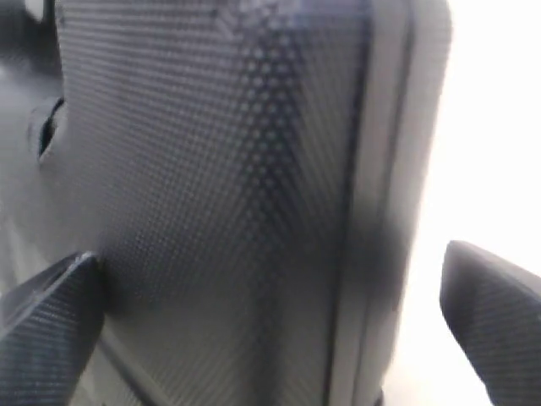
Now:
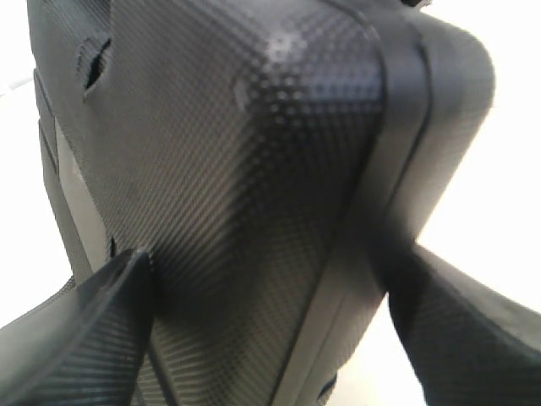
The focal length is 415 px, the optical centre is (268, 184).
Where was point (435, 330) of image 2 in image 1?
on the gripper
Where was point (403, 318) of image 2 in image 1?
on the gripper
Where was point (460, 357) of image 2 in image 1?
on the gripper
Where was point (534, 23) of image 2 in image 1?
out of view
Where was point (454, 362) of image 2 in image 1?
on the gripper
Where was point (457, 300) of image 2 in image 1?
on the gripper
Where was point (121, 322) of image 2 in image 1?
on the gripper
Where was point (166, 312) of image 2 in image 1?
moved
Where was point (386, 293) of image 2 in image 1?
on the gripper
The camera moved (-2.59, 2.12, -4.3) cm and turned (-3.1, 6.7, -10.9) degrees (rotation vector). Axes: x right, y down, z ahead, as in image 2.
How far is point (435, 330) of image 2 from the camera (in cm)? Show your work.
Match in image 1: it moves with the camera, so can't triangulate
Estimated depth ≈ 9.3 cm
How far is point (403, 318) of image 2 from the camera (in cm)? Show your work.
Match in image 1: it moves with the camera, so can't triangulate
Estimated depth ≈ 11.0 cm
